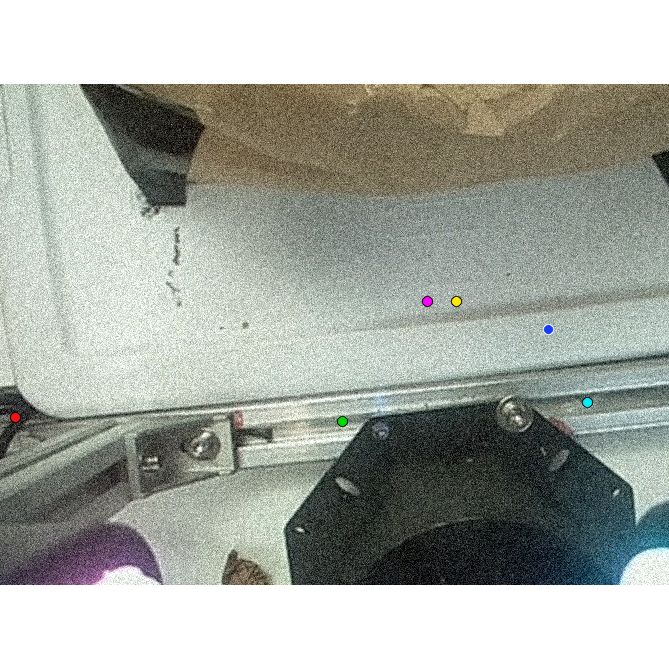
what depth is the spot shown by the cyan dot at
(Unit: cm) 27.6
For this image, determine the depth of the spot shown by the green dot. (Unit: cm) 28.6
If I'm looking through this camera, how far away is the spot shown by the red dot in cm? 31.5
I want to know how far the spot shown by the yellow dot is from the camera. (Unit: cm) 27.9
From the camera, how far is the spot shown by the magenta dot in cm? 28.0
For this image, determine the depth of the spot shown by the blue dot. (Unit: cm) 27.2
